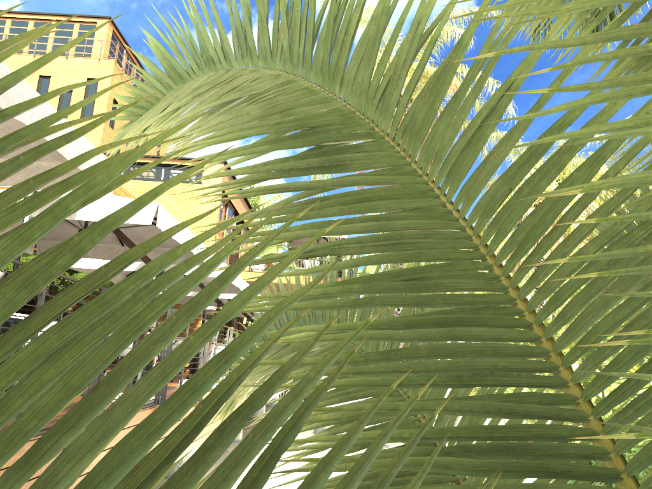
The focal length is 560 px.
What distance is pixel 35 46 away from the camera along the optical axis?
29695mm

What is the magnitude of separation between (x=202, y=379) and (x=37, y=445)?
11cm

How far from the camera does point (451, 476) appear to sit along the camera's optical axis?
0.99m

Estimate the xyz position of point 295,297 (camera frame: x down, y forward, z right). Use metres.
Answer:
(0.05, 0.47, -0.03)

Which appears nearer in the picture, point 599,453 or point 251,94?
point 599,453

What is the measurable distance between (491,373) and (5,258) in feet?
1.51

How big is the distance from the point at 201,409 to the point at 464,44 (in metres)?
0.65

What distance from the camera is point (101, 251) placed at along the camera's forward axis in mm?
7540

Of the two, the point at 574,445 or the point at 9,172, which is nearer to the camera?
the point at 9,172

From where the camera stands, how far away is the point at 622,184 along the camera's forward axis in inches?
15.5

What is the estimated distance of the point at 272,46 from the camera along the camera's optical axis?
1.28 meters

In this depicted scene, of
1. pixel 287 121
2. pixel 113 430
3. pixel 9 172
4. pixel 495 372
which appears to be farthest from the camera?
pixel 287 121

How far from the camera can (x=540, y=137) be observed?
0.75 meters

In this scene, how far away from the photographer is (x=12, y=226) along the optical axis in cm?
691

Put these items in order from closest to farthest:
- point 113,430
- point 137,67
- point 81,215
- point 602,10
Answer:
point 113,430, point 602,10, point 137,67, point 81,215

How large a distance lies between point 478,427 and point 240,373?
0.25m

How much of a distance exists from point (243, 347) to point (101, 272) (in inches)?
5.4

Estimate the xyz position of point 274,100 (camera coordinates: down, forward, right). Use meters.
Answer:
(-0.26, 1.09, -0.10)

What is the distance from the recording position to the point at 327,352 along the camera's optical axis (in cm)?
147

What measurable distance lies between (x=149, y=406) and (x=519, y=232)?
548cm

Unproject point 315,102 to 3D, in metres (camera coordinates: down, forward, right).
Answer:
(-0.24, 1.05, -0.02)

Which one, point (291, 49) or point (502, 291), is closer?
point (502, 291)

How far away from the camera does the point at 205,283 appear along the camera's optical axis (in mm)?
10831
